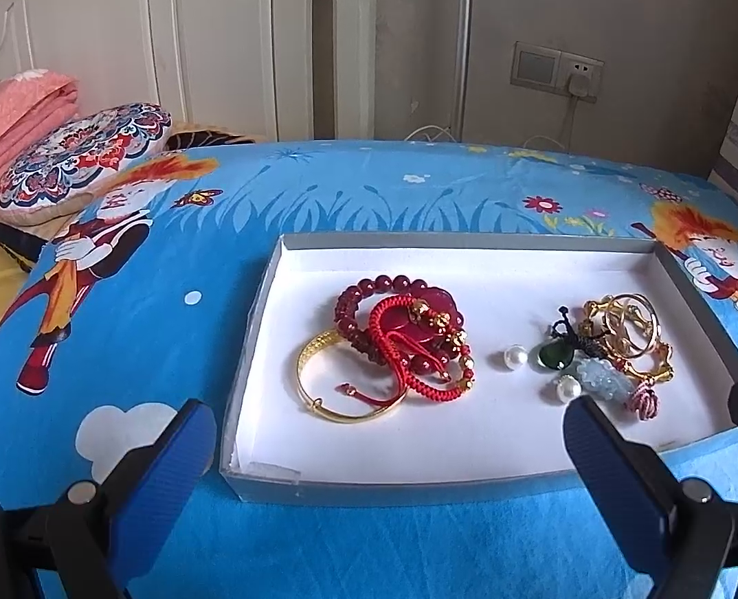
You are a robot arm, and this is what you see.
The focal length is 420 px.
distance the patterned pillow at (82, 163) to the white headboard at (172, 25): 43.4 cm
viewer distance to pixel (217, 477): 18.7 cm
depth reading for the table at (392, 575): 15.3 cm
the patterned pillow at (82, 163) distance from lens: 52.9 cm
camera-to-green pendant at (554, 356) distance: 23.1 cm
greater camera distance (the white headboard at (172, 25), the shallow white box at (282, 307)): the white headboard
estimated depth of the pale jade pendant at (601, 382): 20.9 cm
